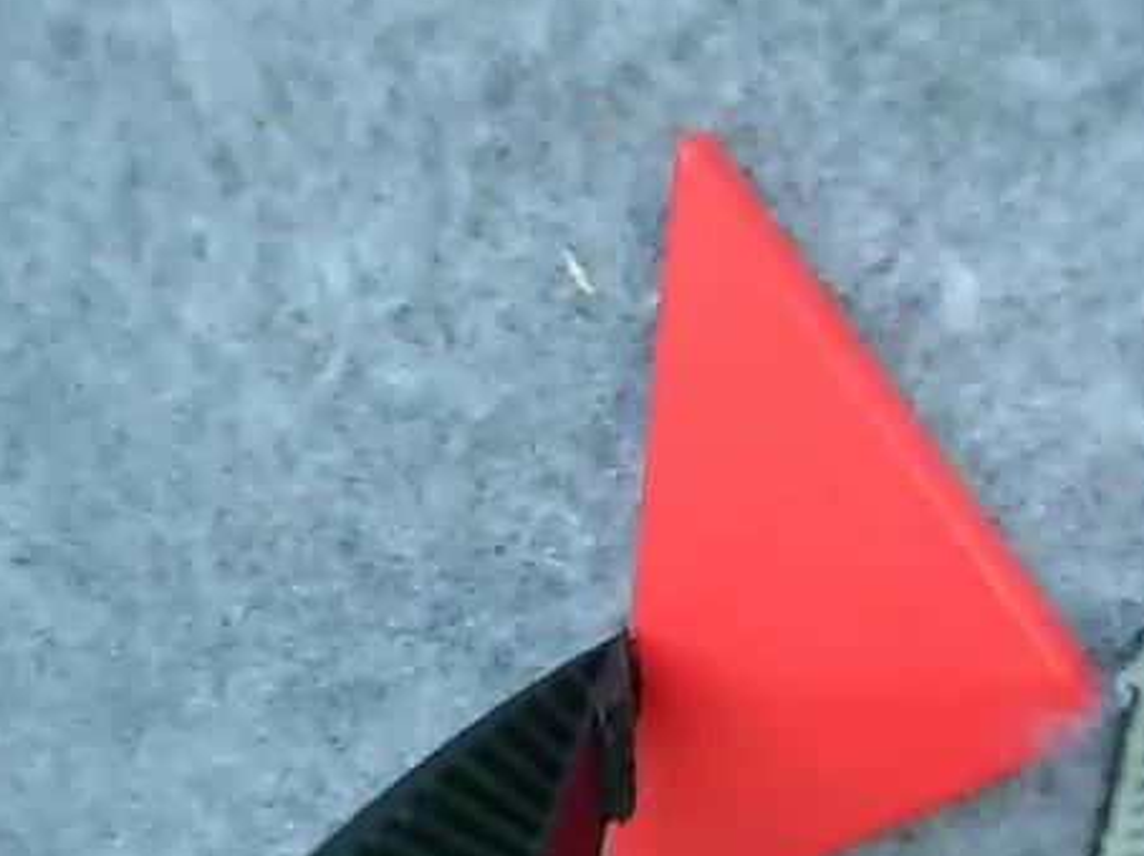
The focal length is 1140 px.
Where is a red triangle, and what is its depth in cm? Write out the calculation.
Pixel: (852, 655)
Edge pixels: (641, 539), (1023, 575)
Size in the image = √((1023 − 641)² + (575 − 539)²) = 384 px
Real size ≈ 4.1 cm
Distance from the camera = focal length × real size ÷ size in the image = 1140 × 4.1 ÷ 384 = 12.2 cm
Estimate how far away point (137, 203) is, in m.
0.128
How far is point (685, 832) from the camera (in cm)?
13.7
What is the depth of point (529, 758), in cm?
10.8
